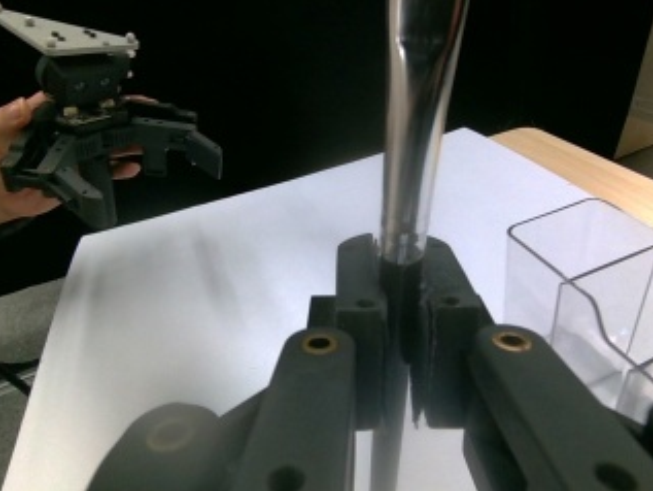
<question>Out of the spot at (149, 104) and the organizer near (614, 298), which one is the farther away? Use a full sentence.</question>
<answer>Seen from the camera, of the spot at (149, 104) and the organizer near (614, 298) the further one is the spot at (149, 104).</answer>
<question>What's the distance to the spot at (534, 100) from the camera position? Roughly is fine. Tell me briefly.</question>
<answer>The camera is separated from the spot at (534, 100) by 111cm.</answer>
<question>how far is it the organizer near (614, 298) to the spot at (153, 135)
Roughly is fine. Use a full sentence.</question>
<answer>The Euclidean distance from the organizer near (614, 298) to the spot at (153, 135) measures 34cm.</answer>
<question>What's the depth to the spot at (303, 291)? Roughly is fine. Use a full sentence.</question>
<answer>From where the picture was taken, the spot at (303, 291) is about 37cm away.</answer>
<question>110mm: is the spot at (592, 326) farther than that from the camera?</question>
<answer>Yes.</answer>
